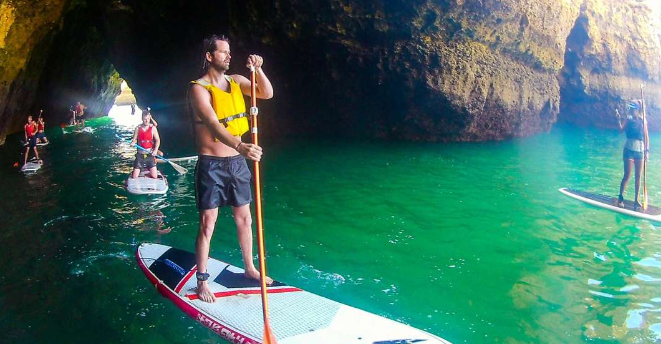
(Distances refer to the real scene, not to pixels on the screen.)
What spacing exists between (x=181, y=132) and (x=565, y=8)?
54.2 ft

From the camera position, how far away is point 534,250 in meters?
5.99

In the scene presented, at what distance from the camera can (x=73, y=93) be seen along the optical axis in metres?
27.1

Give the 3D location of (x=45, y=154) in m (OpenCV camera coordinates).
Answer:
(-8.81, -0.54, 13.58)

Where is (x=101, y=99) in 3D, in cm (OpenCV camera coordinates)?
(-1751, -552, 3364)

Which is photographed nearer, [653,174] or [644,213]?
[644,213]

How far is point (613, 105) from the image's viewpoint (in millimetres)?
20925

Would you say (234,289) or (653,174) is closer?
(234,289)

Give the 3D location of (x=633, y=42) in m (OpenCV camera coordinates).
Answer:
(13.77, -5.86, 20.73)

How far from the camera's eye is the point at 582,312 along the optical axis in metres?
4.40

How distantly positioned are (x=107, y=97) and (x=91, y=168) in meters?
28.2

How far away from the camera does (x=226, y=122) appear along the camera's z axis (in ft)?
12.9

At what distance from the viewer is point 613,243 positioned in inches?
248

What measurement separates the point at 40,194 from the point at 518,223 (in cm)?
868

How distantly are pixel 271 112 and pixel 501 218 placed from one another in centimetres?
1220

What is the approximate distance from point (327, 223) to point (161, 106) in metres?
24.7

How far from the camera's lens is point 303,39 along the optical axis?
15.0 m

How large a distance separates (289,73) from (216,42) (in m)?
12.8

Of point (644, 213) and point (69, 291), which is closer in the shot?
point (69, 291)

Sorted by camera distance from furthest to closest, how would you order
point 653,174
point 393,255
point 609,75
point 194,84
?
point 609,75
point 653,174
point 393,255
point 194,84

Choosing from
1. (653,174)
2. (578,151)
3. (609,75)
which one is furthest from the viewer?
(609,75)

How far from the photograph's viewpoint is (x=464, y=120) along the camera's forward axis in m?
15.2

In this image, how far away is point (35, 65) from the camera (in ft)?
53.0
